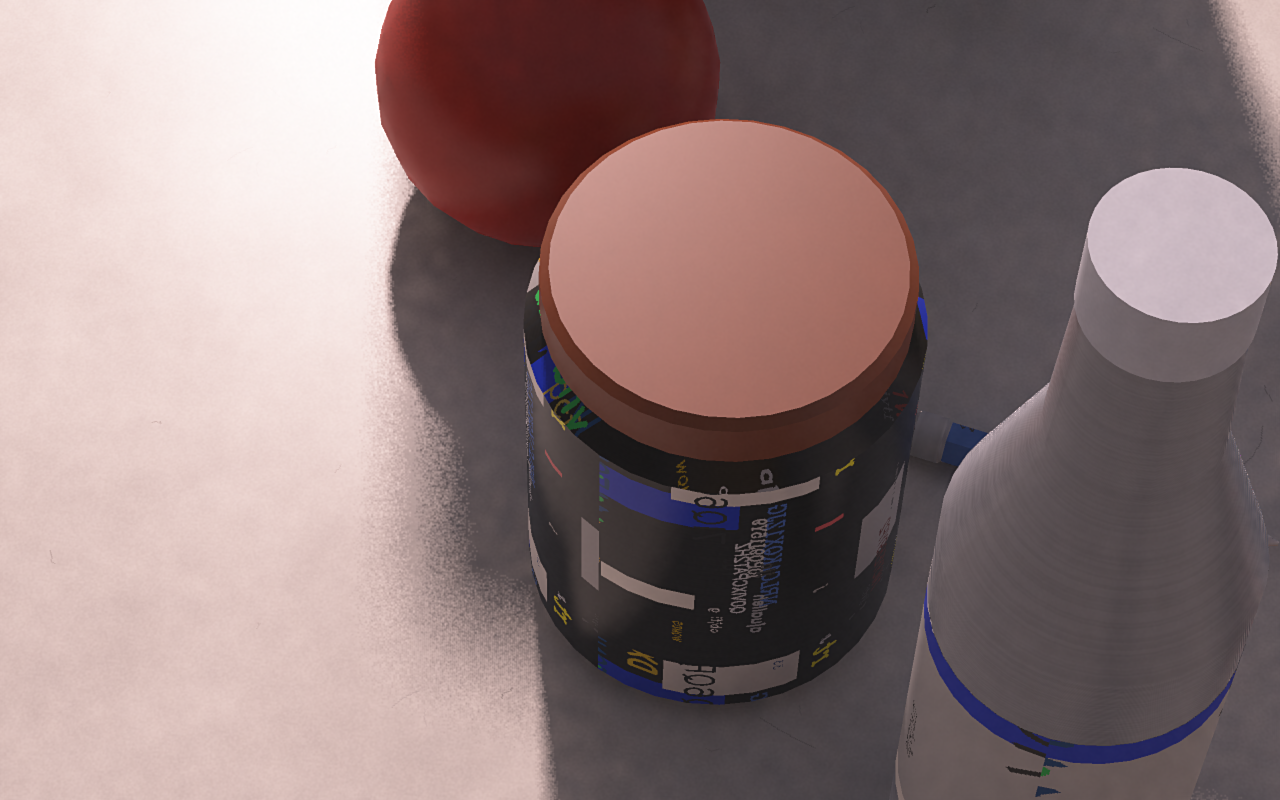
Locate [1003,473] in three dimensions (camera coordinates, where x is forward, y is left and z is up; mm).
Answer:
(578, -64, -13)

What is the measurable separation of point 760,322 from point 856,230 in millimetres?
30

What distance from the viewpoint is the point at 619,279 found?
25.80 inches

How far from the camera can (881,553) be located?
71.3 centimetres

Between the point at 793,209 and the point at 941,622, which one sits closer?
the point at 941,622

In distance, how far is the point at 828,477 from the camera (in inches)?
25.86

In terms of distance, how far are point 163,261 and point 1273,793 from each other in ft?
0.952

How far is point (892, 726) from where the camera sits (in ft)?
2.404

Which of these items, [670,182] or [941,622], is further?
[670,182]

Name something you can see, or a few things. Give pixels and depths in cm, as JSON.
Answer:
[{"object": "bottle", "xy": [1104, 527], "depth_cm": 56.2}]

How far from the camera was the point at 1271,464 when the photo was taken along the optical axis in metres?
0.771

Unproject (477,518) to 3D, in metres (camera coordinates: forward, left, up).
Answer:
(0.760, 0.037, -0.027)

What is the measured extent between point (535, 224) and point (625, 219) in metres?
0.103

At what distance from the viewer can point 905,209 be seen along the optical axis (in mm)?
809

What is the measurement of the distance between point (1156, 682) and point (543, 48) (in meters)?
0.234

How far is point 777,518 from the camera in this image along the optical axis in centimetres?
66.3

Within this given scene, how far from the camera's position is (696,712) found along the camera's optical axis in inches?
28.89

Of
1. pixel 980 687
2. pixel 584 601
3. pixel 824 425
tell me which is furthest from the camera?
pixel 584 601
